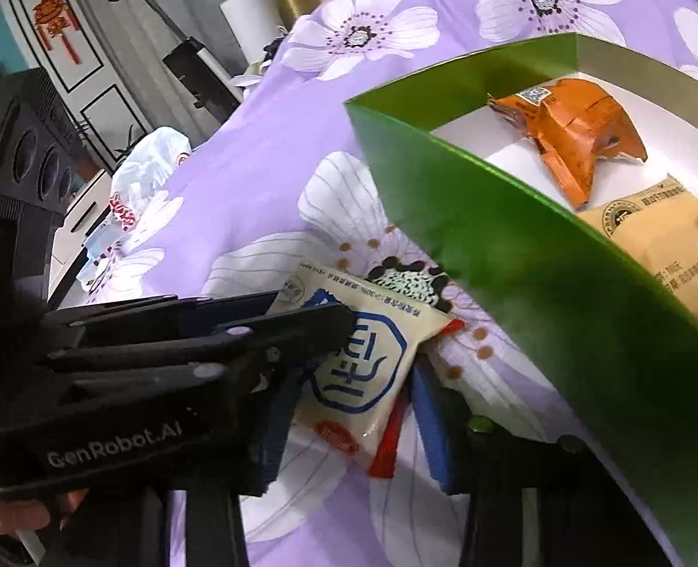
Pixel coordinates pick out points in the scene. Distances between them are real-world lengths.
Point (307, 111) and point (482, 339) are 28.7 cm apart.
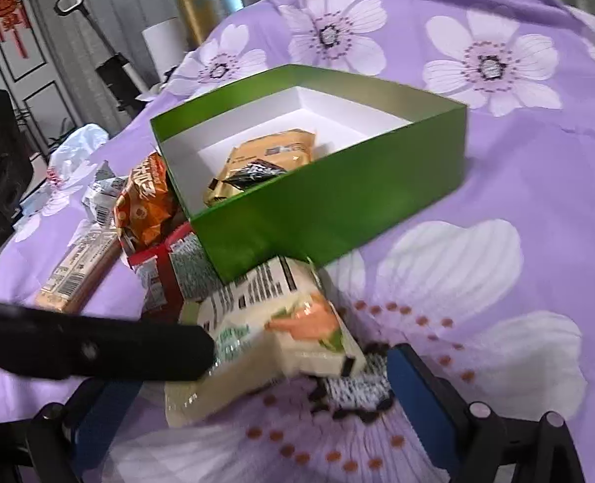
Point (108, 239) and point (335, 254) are 20.5 cm apart.
